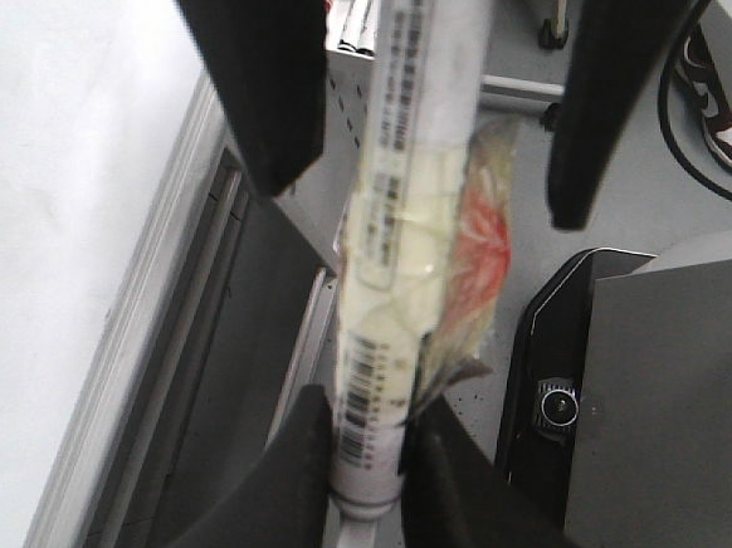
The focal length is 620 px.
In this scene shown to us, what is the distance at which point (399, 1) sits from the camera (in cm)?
7.3

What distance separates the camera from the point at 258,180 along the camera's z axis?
3.76 inches

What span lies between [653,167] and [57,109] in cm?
108.3

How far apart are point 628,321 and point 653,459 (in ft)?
0.56

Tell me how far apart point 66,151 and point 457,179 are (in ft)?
0.73

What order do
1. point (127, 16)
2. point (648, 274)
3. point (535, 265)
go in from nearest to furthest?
point (127, 16)
point (648, 274)
point (535, 265)

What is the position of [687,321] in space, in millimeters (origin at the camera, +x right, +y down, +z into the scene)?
(317, 46, 615)

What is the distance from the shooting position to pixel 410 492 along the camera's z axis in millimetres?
101

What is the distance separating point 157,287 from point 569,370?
0.72m

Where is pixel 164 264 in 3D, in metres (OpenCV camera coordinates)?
(-0.091, -0.004, 0.280)

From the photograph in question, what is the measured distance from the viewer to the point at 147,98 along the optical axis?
0.28 m

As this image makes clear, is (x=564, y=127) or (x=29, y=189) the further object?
(x=29, y=189)

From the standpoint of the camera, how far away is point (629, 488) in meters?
0.66

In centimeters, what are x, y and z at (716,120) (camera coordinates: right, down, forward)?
(61.6, -27.1, 108.8)

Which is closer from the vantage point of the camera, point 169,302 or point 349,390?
point 349,390

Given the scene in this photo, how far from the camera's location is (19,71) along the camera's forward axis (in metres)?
0.24

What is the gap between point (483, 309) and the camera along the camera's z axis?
104 mm

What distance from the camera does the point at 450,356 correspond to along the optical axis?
100 mm

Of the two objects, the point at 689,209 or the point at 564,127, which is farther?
the point at 689,209

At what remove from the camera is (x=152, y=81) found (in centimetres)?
27.7

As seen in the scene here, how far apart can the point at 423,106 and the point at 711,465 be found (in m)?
0.57

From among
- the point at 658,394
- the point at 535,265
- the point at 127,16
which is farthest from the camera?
the point at 535,265

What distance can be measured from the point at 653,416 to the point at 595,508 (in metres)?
0.16
